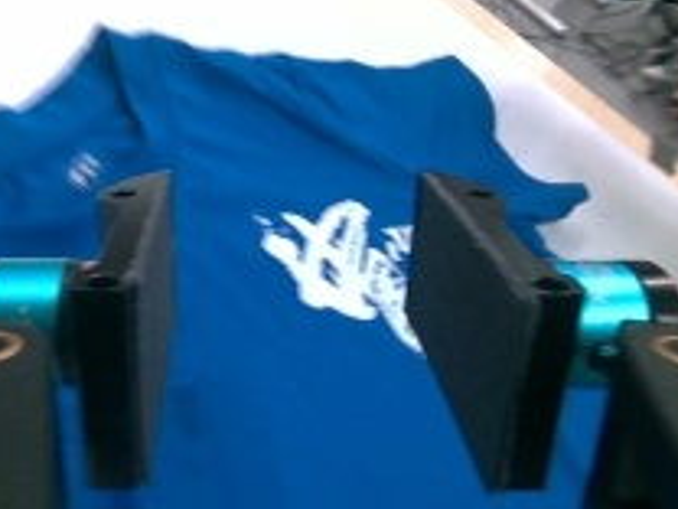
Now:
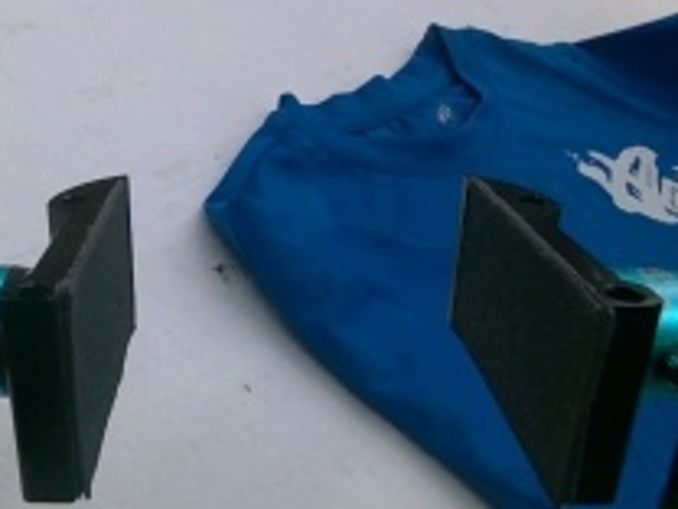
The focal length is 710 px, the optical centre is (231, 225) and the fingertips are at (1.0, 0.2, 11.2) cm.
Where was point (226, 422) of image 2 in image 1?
out of view
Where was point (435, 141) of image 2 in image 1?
[51, 217]
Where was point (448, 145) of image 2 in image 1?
[72, 220]
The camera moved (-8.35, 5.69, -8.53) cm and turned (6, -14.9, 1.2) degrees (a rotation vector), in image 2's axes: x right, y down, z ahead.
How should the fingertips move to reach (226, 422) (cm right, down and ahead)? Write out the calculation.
In image 1: out of view, so can't triangulate
Estimated depth ≈ 19.5 cm
Right of the camera = (x - centre x) · depth / focal length = (226 - 231) · 19.5 / 710 = -0.1 cm
Down from the camera = (y - centre y) · depth / focal length = (422 - 225) · 19.5 / 710 = 5.4 cm
Offset = (right, down, depth) - fingertips = (-0.1, 5.4, 19.5) - (1.0, 0.2, 11.2) = (-1.1, 5.2, 8.3) cm
Between the fingers? no
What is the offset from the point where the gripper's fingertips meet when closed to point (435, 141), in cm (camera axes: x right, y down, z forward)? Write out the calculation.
In image 1: (51, 217)
Lens distortion: small
Corrected for the turn = (51, 217) rotated by (-6, 14.9, -1.2) degrees = (240, 293)
Shift in x = 240 - 435 = -195 px
Pixels from centre = 240 - 231 = 9 px
Depth = (focal length · move right - pixels from centre · move ahead) / shift = (710 · (-8.35) - 9 · (-8.53)) / (-195) = (-5928.5 - (-76.77)) / (-195) = -5851.73 / (-195) = 30.0 cm
Right of the camera = (x - centre x) · depth / focal length = (435 - 231) · 30.0 / 710 = 8.6 cm
Down from the camera = (y - centre y) · depth / focal length = (141 - 225) · 30.0 / 710 = -3.5 cm
Offset = (right, down, depth) - fingertips = (8.6, -3.5, 30.0) - (1.0, 0.2, 11.2) = (7.6, -3.7, 18.8) cm
Between the fingers? no
